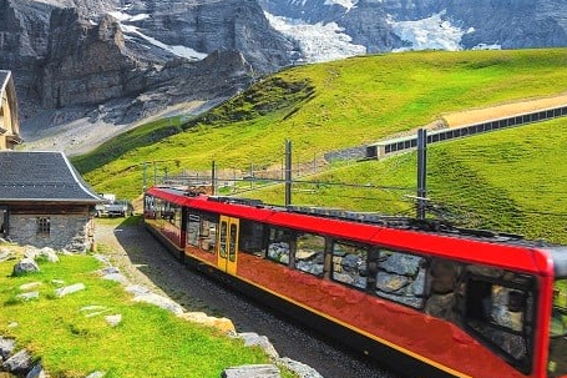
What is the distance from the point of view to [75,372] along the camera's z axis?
34.1 ft

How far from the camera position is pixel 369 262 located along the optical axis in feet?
42.7

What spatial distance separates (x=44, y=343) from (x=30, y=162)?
2667cm

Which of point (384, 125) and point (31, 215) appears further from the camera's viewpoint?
point (384, 125)

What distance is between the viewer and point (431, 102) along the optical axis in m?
79.2

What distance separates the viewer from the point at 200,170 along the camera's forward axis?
7316cm

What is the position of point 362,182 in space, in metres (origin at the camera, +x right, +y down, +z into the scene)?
(6.80, -0.53, 44.04)

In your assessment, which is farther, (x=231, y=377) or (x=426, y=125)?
(x=426, y=125)

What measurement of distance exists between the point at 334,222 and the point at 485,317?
17.2ft

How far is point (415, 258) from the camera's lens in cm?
1171

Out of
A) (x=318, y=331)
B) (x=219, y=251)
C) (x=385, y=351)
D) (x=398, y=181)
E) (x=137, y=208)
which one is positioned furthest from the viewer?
(x=137, y=208)

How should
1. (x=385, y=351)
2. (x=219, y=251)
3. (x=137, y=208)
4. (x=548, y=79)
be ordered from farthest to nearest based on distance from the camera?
(x=548, y=79) → (x=137, y=208) → (x=219, y=251) → (x=385, y=351)

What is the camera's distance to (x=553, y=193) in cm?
3336

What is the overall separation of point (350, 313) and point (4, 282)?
1393 cm

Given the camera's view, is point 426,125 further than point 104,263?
Yes

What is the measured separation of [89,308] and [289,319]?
6566 millimetres

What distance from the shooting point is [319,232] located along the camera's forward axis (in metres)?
14.9

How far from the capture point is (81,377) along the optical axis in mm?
10120

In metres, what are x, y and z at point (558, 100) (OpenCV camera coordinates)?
(33.60, -10.82, 63.23)

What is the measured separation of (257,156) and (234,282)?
174 ft

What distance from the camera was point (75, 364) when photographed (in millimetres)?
10752

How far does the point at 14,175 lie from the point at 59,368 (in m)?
27.6

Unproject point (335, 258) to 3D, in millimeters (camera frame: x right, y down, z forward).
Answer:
(1470, 1994, 14297)
